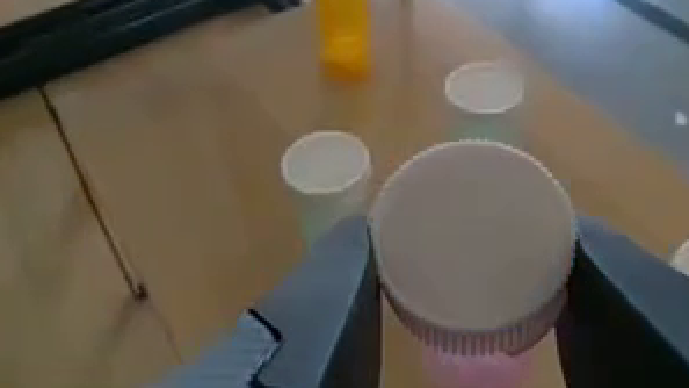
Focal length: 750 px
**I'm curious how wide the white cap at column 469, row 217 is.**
0.024 meters

